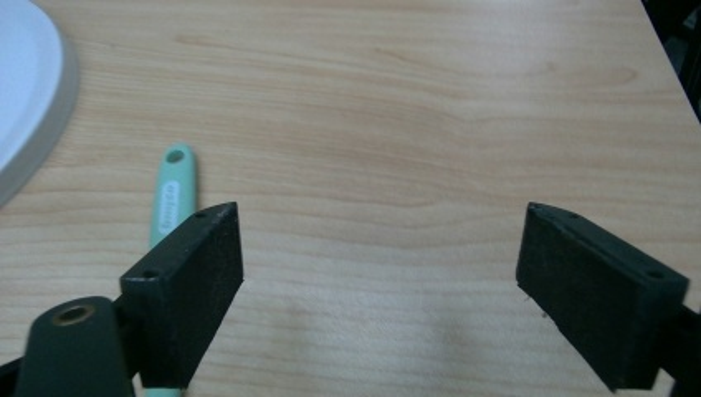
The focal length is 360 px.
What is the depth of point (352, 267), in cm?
14.0
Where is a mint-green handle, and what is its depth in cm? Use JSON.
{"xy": [176, 186], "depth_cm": 15.1}
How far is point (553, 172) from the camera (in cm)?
16.1
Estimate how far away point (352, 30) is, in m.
0.21
